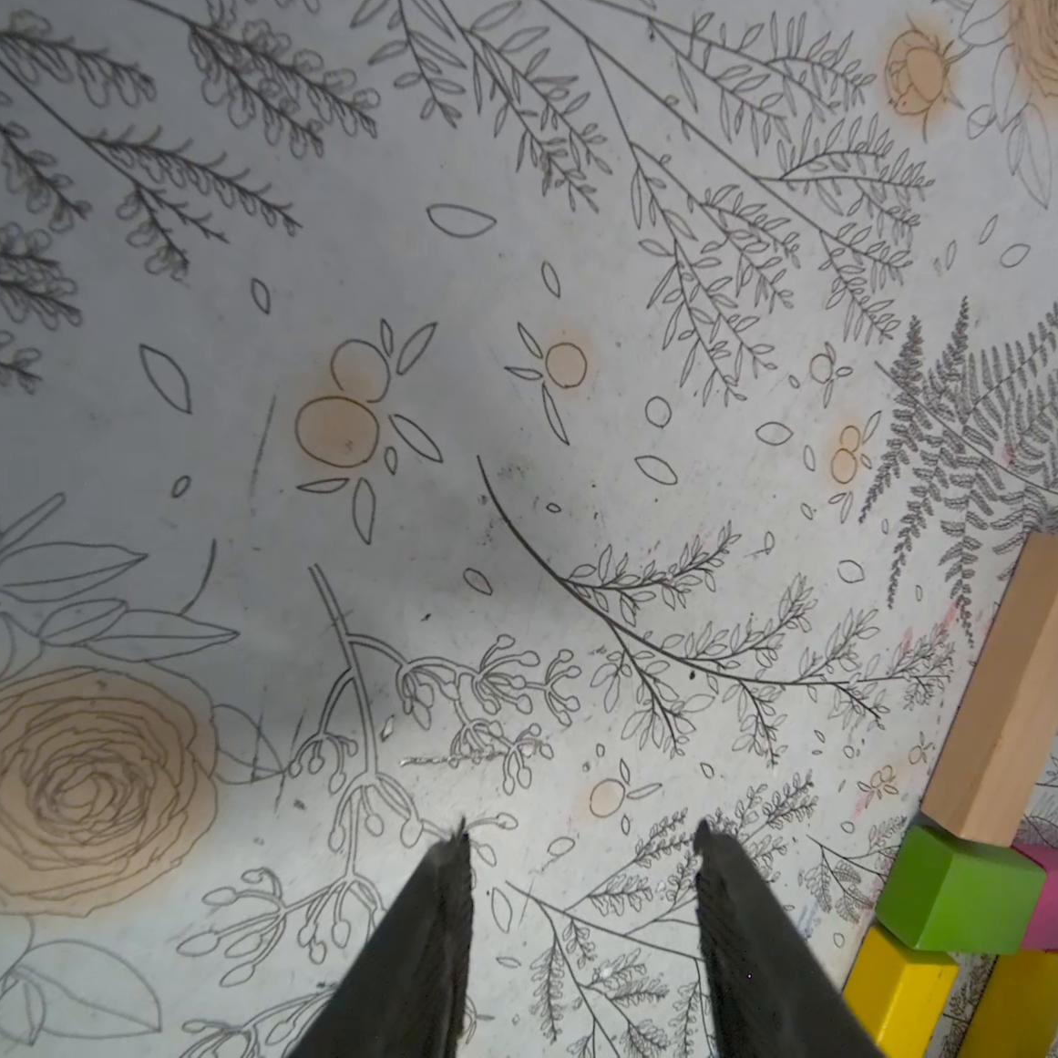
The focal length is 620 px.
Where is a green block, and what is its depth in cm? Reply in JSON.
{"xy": [961, 892], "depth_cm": 18.4}
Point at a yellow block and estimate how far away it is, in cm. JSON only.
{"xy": [901, 980], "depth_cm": 18.3}
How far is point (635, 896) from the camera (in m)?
0.146
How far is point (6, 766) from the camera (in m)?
0.089
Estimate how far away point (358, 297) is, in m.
0.098
